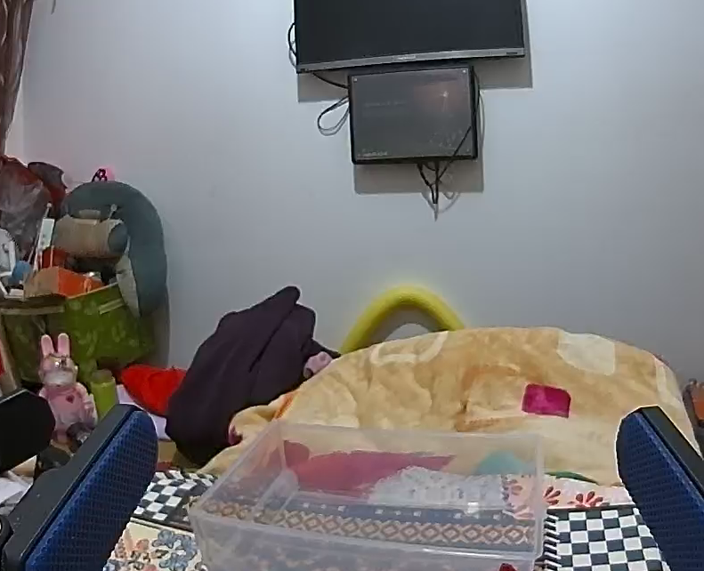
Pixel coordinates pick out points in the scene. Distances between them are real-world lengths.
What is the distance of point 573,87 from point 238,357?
1.269m

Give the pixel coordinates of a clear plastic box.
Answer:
[374, 508]

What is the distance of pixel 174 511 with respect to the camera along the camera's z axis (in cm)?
50.2

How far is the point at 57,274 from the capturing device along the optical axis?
62.66 inches

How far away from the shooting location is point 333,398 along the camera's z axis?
3.322 feet

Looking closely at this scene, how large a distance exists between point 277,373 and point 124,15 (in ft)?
5.415

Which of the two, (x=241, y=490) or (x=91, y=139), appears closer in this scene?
(x=241, y=490)

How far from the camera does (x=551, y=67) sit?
1.545 meters

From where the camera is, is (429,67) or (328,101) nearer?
(429,67)

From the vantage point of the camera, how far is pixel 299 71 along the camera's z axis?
1728 mm

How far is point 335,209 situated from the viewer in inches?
71.87

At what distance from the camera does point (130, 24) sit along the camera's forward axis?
1.873 meters

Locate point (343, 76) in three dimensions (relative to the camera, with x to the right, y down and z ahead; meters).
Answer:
(-0.034, -0.685, 1.717)

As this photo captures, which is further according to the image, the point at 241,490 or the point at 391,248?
the point at 391,248

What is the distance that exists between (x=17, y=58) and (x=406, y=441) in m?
2.367

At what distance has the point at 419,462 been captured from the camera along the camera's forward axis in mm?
487

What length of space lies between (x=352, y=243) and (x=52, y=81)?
4.943 ft

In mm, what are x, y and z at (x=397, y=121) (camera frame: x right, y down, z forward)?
(137, -503, 1635)
